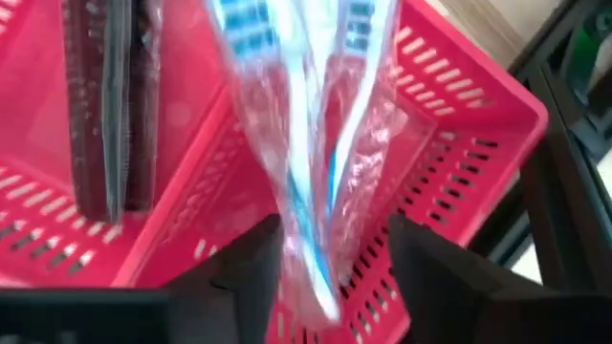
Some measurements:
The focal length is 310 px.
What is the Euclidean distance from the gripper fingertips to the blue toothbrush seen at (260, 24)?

6.8 cm

